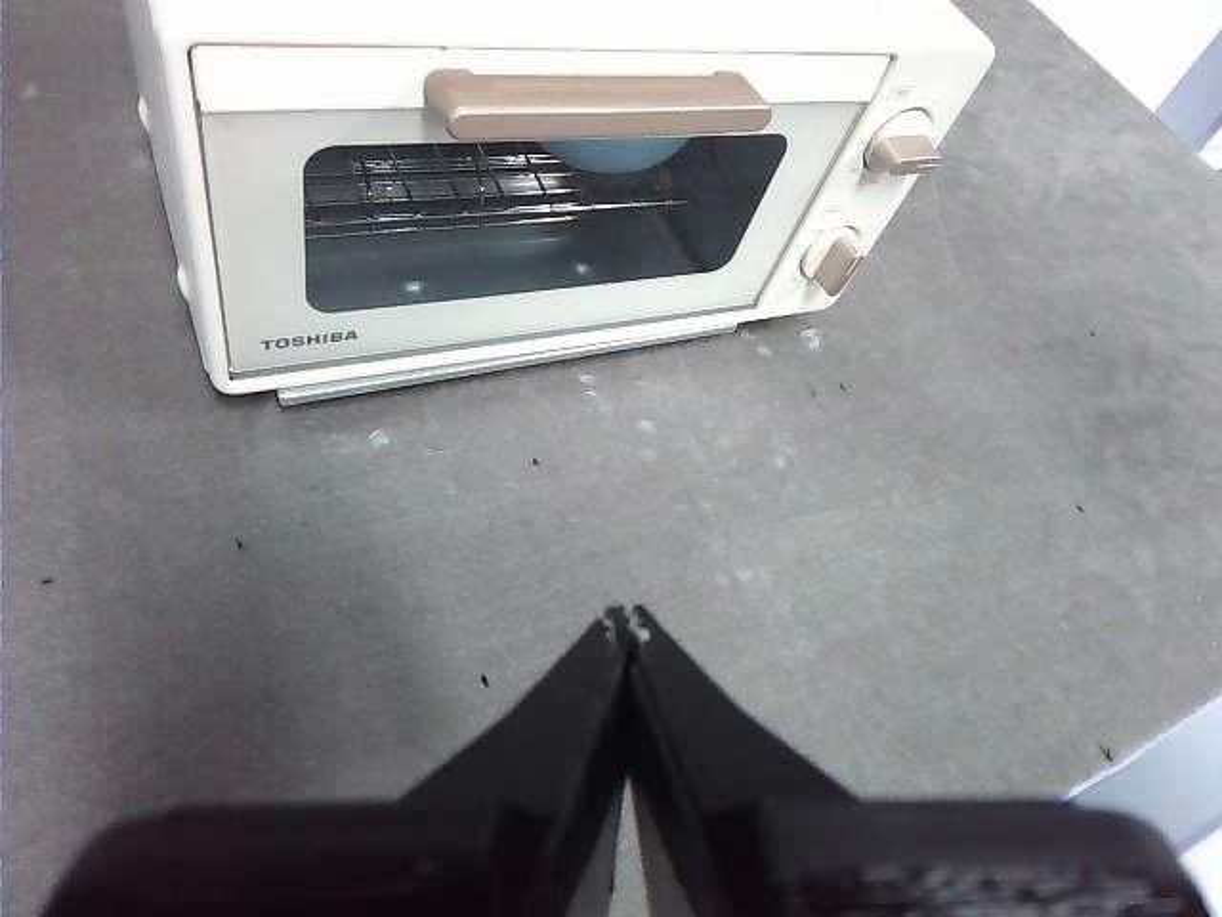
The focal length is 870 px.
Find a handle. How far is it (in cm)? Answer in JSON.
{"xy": [485, 106], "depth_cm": 29.6}
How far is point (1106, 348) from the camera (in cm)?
65.2
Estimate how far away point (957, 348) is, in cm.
60.2
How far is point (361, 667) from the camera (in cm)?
36.7
